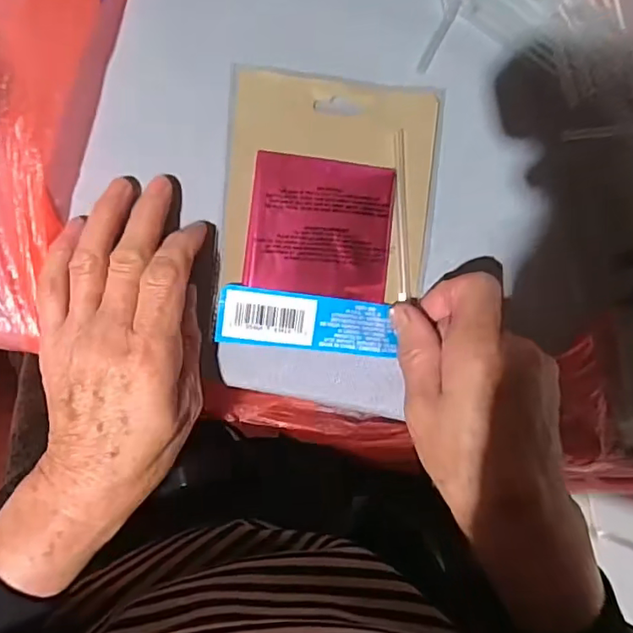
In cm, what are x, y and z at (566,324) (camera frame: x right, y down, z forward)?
(14.9, 0.5, 35.7)

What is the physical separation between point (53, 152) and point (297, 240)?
0.133 m

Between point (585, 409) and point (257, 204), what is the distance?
9.24 inches

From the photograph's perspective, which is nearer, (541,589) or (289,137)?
(541,589)

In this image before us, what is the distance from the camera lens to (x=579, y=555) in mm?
277

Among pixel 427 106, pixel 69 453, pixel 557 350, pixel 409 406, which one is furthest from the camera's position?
pixel 557 350

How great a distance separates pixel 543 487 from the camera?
0.267 meters

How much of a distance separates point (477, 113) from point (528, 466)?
0.202 meters

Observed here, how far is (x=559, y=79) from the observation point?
13.21 inches

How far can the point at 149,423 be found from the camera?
254 millimetres

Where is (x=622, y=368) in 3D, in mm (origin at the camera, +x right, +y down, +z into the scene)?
(183, 32, 360)

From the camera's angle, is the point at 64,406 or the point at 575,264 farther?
the point at 575,264

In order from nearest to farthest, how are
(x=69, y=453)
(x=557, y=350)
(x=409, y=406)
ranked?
(x=69, y=453) → (x=409, y=406) → (x=557, y=350)

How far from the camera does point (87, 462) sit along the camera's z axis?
0.252 meters

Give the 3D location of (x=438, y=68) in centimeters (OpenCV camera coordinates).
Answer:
(6.8, -14.2, 33.4)

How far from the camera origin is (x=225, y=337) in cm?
29.9

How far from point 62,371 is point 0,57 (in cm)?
15.8

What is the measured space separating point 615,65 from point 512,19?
0.204ft

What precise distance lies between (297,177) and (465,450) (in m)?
0.165

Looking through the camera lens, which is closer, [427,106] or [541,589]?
[541,589]

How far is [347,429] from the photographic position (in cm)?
39.2

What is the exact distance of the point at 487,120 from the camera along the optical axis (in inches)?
13.33

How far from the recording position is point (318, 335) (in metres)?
0.308
